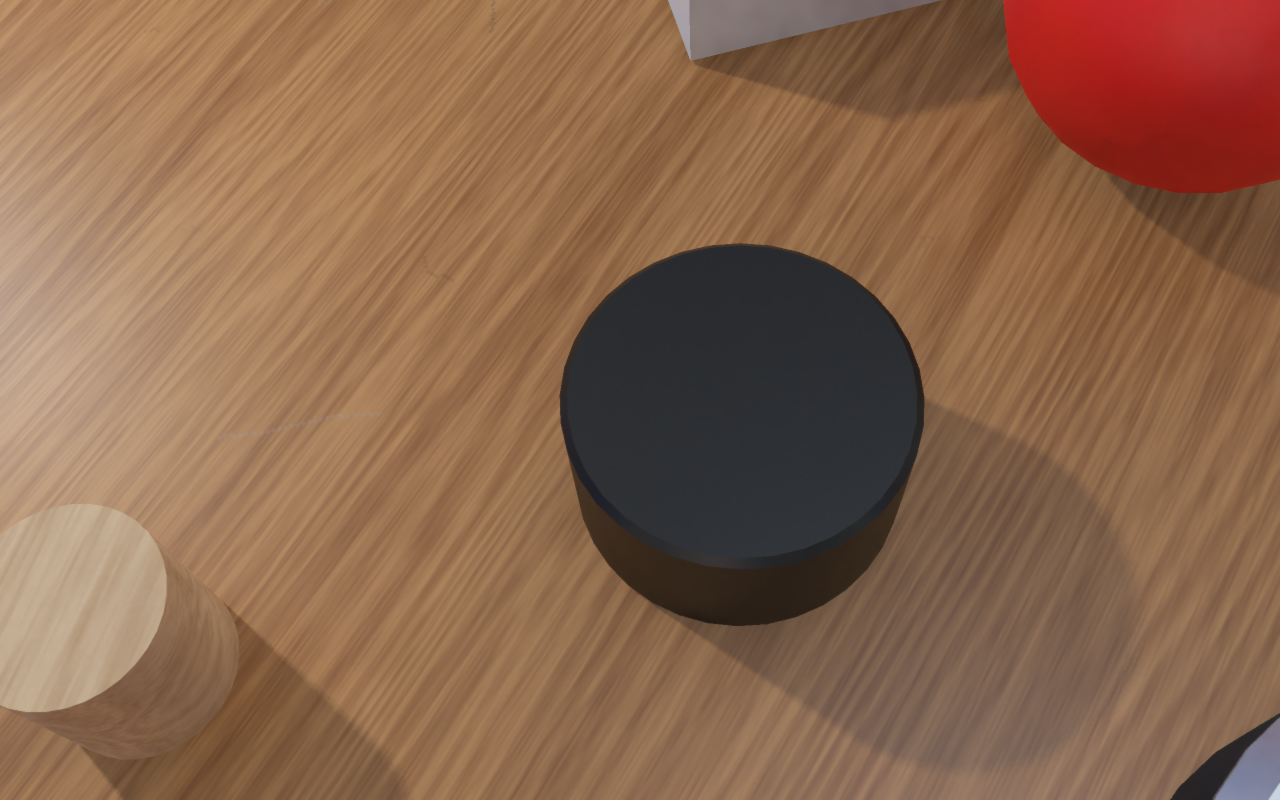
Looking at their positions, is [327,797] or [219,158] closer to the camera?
[327,797]

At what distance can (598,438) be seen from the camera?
0.599ft

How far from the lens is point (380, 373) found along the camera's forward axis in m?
0.221

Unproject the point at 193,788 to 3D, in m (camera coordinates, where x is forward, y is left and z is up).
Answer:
(0.192, 0.065, -0.057)

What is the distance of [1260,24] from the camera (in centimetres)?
18.2

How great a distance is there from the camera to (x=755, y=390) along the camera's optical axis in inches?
7.27

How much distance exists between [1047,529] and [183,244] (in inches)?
6.15

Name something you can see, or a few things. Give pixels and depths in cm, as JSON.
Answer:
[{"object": "cylinder", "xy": [109, 634], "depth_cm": 17.1}]

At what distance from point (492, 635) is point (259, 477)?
0.048 meters

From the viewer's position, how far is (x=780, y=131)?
24.0 cm

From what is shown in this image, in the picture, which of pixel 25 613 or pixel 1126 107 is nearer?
pixel 25 613

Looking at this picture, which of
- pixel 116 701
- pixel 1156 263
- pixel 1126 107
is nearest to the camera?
pixel 116 701

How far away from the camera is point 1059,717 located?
0.624 feet

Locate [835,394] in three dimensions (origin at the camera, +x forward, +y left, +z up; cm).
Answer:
(18.4, -2.7, 0.1)

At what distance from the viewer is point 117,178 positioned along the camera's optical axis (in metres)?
0.242

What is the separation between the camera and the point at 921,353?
21.8cm

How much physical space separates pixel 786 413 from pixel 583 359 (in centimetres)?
3.0
